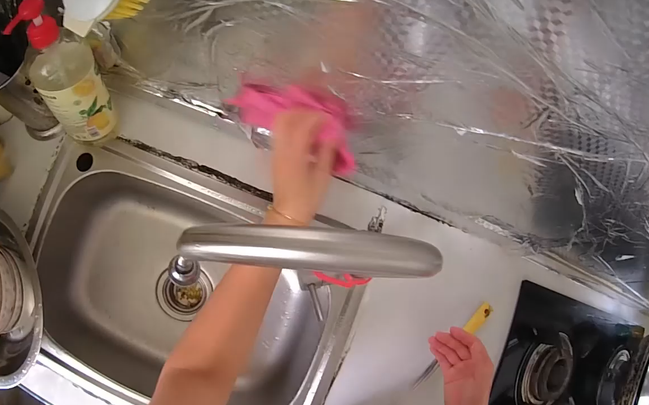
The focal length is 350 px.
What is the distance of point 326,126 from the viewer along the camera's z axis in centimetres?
36.6

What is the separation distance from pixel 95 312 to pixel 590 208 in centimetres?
80.5

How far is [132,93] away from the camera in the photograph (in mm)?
464

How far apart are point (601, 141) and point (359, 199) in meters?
0.37

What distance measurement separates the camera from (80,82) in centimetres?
31.7

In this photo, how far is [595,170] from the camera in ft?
0.91

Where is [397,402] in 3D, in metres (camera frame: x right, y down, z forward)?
(0.125, 0.328, 0.496)

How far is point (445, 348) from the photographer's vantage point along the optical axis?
0.46 meters

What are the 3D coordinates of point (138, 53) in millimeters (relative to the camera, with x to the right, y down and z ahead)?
(-252, -206, 394)

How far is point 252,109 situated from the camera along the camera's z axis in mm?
384

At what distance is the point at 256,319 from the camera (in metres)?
0.37

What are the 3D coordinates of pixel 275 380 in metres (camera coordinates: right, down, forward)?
(-0.081, 0.307, 0.539)

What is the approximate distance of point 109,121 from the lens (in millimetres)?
412

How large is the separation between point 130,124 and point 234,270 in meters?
0.30

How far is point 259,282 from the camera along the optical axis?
0.37 metres
